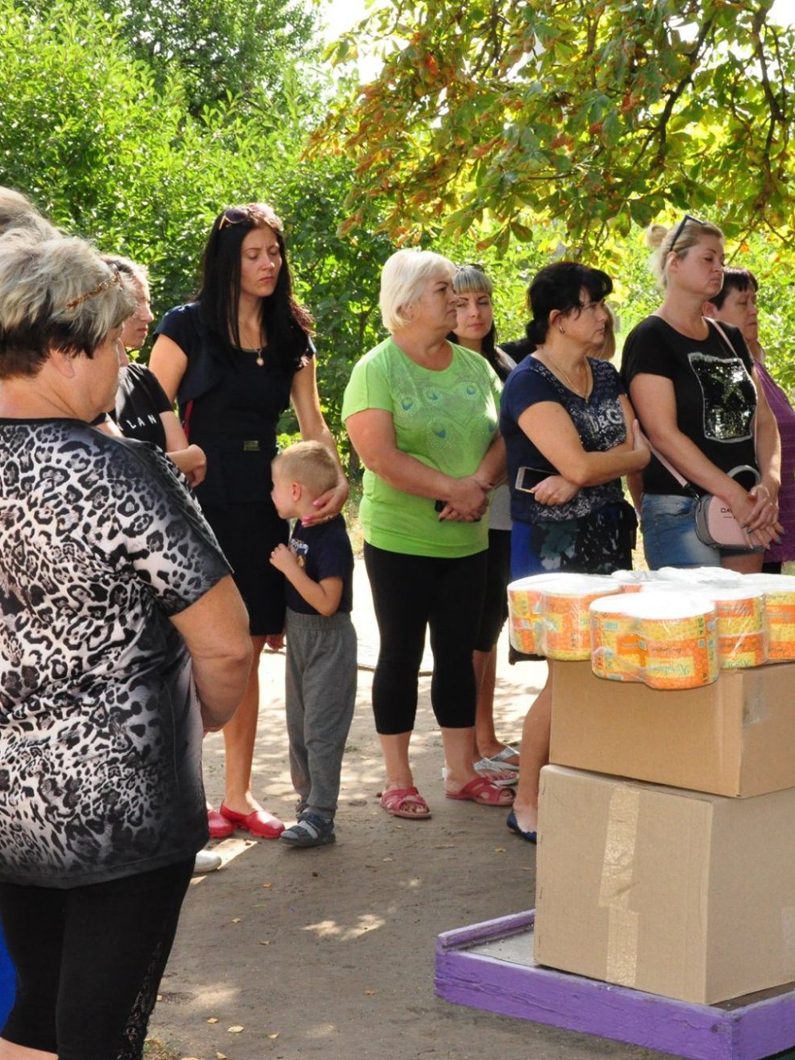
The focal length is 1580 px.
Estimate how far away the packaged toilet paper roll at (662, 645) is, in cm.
250.2
